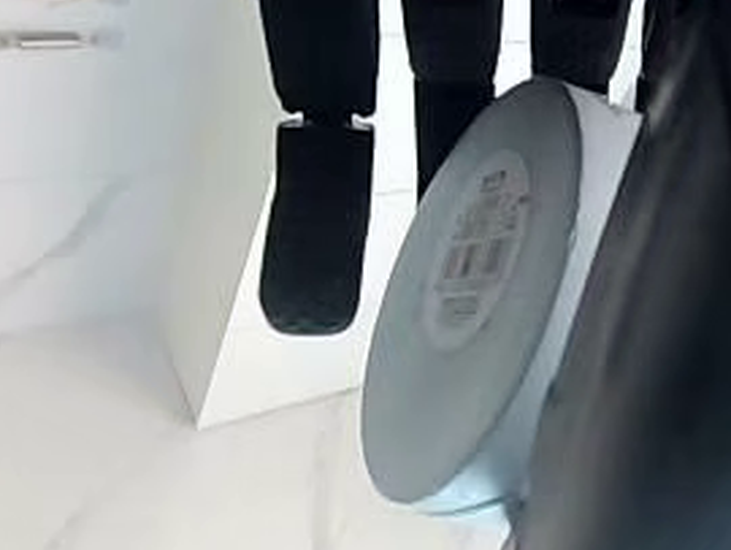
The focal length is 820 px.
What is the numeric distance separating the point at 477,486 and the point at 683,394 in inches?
1.99

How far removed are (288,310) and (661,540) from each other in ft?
0.35

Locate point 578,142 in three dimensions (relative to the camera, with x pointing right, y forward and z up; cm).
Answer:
(2.7, 10.5, 1.7)

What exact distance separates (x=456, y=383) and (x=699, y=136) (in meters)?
0.06

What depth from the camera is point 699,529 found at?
0.06 metres

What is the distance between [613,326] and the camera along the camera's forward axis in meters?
0.06

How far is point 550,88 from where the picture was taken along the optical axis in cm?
11.7

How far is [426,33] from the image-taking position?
0.14 meters

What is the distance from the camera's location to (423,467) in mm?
111

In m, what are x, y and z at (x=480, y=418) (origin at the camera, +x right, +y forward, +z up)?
(0.014, 0.101, -0.017)

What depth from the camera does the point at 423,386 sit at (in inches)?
4.62

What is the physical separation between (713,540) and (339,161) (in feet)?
0.36

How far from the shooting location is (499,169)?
0.394ft

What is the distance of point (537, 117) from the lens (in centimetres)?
11.7

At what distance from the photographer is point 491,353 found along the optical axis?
104 mm

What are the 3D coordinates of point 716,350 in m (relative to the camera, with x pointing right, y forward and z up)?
(0.023, 0.053, -0.005)
